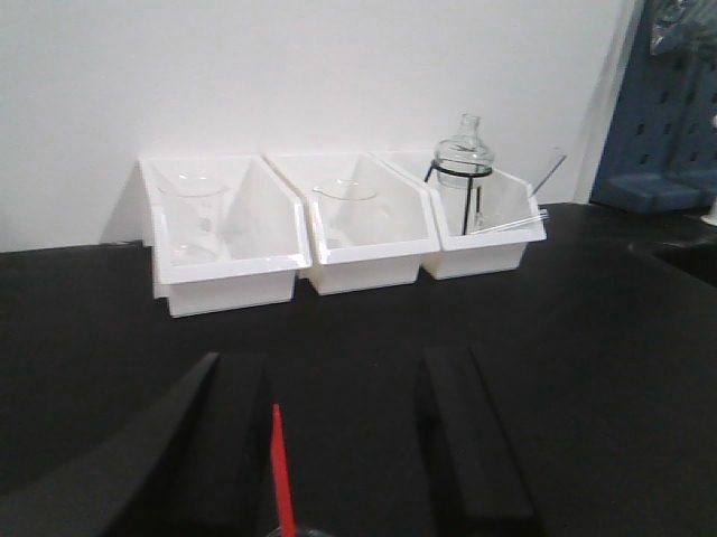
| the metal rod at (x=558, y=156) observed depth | 0.977 m |
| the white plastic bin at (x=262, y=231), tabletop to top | 0.107 m |
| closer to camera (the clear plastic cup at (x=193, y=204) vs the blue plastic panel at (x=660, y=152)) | the clear plastic cup |
